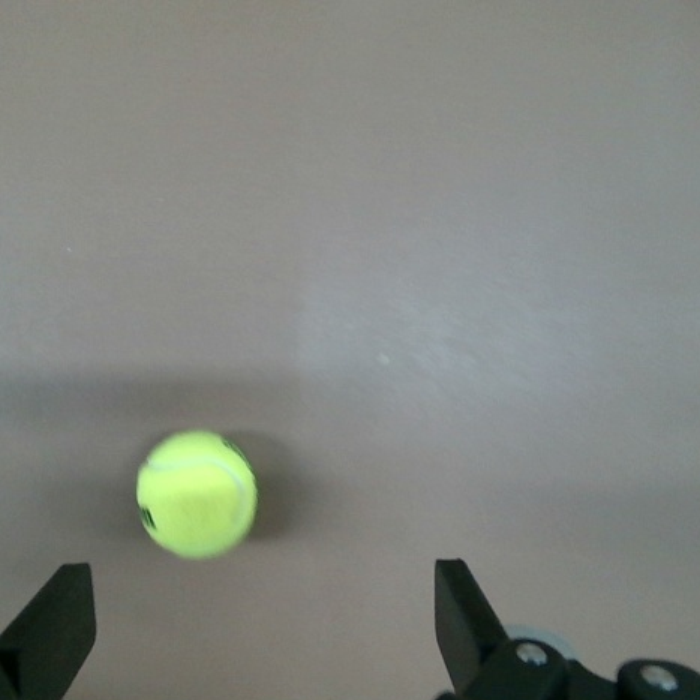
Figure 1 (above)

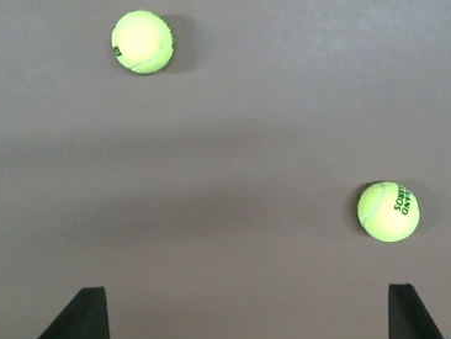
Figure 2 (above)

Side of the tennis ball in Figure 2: left.
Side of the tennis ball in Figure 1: left.
